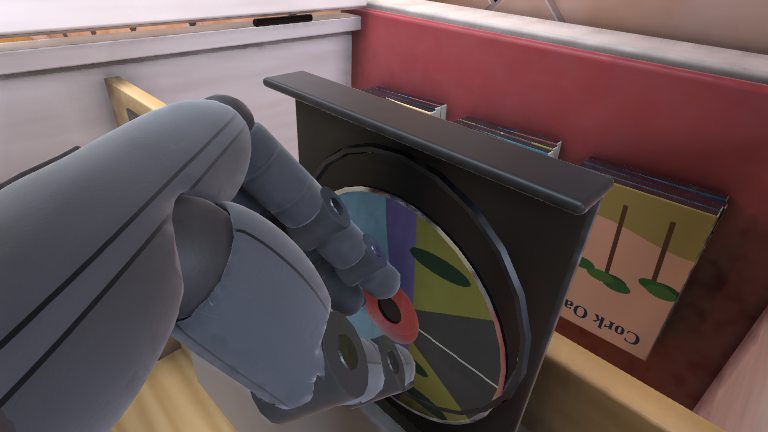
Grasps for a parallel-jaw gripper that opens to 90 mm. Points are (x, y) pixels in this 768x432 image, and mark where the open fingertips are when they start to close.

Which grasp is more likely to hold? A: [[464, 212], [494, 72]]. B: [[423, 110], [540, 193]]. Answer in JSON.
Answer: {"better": "A", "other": "too_narrow"}

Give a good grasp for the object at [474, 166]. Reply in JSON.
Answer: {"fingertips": [[436, 93], [439, 172]]}

